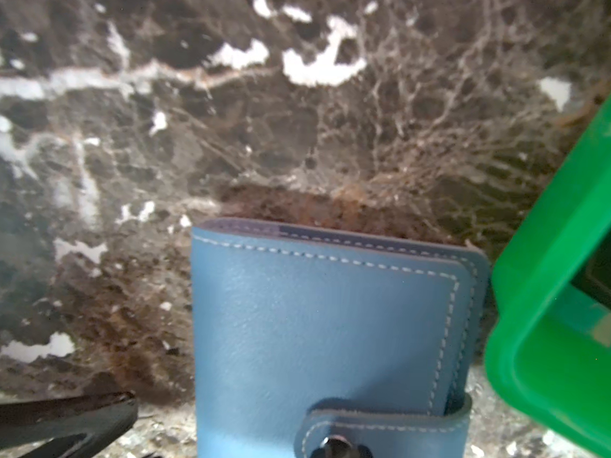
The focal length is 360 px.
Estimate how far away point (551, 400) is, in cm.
6.5
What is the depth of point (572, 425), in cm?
6.5
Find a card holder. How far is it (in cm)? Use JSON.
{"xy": [339, 321], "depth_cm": 9.3}
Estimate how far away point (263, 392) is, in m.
0.102
